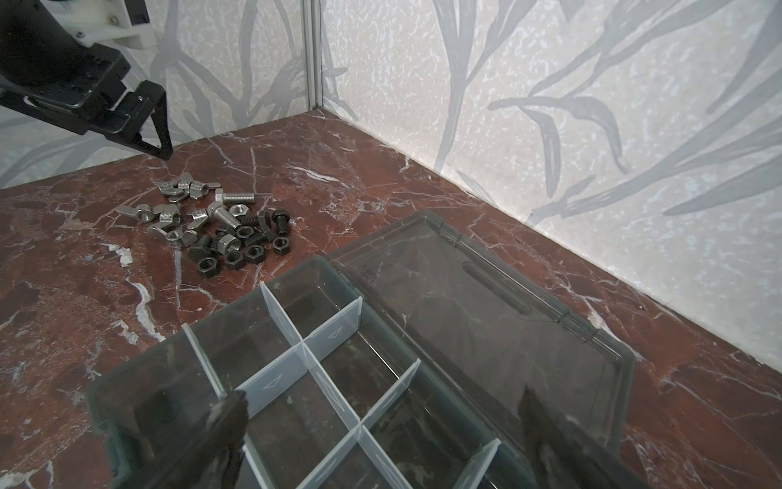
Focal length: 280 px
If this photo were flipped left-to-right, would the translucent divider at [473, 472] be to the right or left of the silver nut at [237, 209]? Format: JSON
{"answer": "left"}

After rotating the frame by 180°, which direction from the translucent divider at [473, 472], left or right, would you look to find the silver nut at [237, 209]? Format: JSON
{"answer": "right"}

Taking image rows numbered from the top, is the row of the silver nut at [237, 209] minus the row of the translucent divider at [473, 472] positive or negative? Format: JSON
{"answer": "negative"}

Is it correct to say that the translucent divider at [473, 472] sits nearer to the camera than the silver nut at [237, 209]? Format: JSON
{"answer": "yes"}

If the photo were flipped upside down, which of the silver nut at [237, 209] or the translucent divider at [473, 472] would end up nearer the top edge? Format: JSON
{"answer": "the translucent divider"}

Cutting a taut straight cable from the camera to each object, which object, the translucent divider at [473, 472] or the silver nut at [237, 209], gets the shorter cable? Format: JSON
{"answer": "the translucent divider"}

